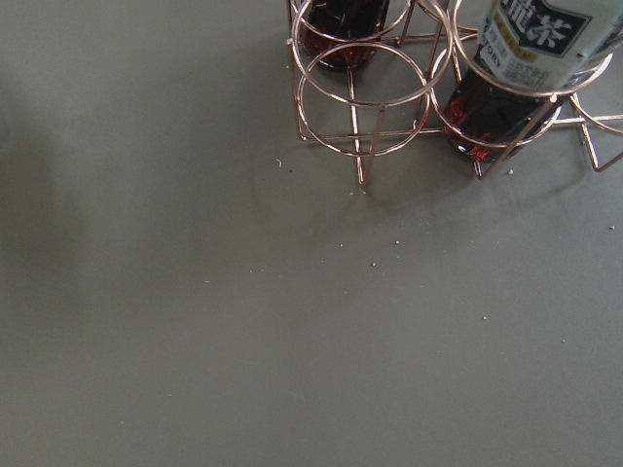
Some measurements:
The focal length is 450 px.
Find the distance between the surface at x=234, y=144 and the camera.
35.6 cm
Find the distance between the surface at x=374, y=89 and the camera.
36.6 cm
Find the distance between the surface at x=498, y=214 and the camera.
33.6 cm
